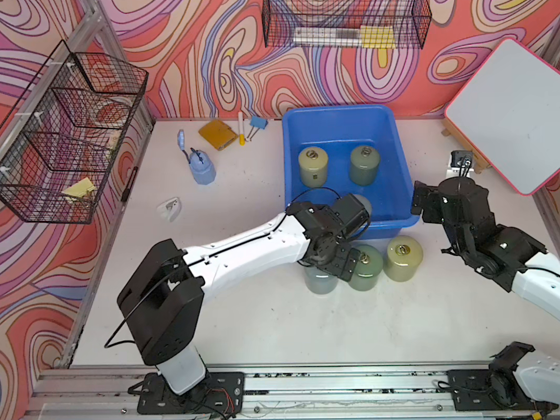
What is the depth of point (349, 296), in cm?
88.0
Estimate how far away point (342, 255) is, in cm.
74.5
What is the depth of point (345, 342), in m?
0.820
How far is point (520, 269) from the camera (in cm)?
52.1
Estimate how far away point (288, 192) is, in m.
0.906
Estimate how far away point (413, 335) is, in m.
0.820
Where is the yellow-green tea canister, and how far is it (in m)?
(404, 253), 0.836 m
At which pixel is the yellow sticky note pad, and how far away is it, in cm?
(219, 135), 117.3 cm
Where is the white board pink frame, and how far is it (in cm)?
(527, 120), 114.3 cm
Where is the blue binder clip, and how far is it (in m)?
(257, 123), 1.207 m
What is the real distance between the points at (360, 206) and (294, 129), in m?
0.467
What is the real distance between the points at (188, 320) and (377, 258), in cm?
48.6
